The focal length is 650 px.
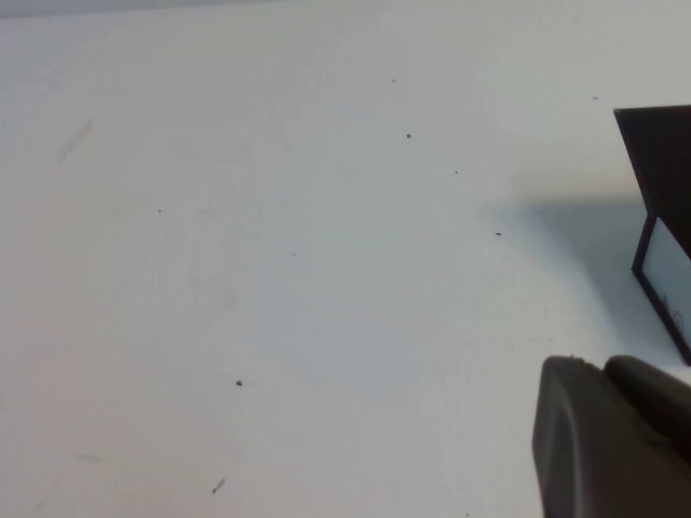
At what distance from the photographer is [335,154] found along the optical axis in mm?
437

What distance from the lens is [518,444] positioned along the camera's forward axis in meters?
0.26

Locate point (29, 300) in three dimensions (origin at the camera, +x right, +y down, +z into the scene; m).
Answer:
(-0.165, 0.017, 0.348)

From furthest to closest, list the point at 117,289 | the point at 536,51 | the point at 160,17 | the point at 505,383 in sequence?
1. the point at 160,17
2. the point at 536,51
3. the point at 117,289
4. the point at 505,383

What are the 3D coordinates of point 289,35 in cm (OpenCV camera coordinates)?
(-4.7, -21.4, 60.2)

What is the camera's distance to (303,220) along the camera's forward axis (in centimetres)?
38.3

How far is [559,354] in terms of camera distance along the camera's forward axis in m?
0.29

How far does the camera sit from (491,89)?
491mm

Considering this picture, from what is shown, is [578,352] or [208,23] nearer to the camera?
[578,352]

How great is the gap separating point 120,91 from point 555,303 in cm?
39.5

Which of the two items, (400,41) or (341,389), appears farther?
(400,41)

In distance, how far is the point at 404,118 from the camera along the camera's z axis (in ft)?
1.54

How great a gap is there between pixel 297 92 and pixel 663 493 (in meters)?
0.48

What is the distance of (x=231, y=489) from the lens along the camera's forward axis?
254mm

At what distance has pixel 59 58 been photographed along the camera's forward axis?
1.967 ft

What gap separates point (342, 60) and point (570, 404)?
49.8 cm

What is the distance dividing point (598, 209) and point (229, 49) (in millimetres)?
367

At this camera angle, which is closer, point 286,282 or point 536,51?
point 286,282

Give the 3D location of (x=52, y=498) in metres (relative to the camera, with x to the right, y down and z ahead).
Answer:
(-0.113, 0.090, 0.257)

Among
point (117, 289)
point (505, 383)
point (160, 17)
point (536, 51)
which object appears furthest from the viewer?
point (160, 17)

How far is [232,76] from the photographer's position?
54.3 cm

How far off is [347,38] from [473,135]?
8.03 inches

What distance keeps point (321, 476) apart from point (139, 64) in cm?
44.8
